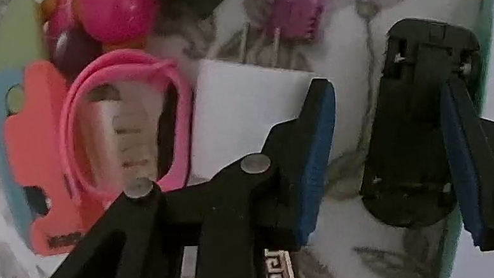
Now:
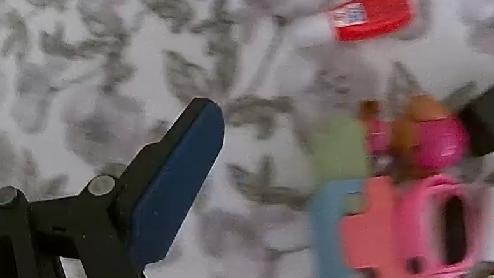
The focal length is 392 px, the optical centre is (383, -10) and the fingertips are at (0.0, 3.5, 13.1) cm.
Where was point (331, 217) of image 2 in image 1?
out of view
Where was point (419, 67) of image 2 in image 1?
out of view
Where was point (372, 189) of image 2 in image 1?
[29, 80]
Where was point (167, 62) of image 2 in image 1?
out of view
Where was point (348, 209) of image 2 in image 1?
[11, 108]
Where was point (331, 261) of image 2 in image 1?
[7, 175]
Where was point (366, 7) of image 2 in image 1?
out of view
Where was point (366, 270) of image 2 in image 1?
[37, 189]
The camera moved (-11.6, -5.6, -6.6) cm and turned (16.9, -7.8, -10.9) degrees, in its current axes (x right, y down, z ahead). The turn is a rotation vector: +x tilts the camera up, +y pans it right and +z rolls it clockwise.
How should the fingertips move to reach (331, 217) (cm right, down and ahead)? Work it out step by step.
Same point in image 1: out of view, so can't triangulate
Estimated depth ≈ 15.4 cm
Right of the camera ≈ -2.4 cm
Down from the camera ≈ 10.2 cm
Offset = (right, down, depth) − fingertips = (-2.4, 10.2, 15.4) − (0.0, 3.5, 13.1) = (-2.4, 6.7, 2.3) cm
Between the fingers? no
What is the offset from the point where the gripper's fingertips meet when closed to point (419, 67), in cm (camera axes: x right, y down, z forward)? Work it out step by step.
Same point in image 1: out of view, so can't triangulate
Estimated depth ≈ 24.6 cm
Right of the camera = (x − centre x) × depth / focal length = (419 − 383) × 24.6 / 392 = 2.3 cm
Down from the camera = (y − centre y) × depth / focal length = (67 − (-10)) × 24.6 / 392 = 4.8 cm
Offset = (right, down, depth) − fingertips = (2.3, 4.8, 24.6) − (0.0, 3.5, 13.1) = (2.3, 1.3, 11.5) cm
Between the fingers? no
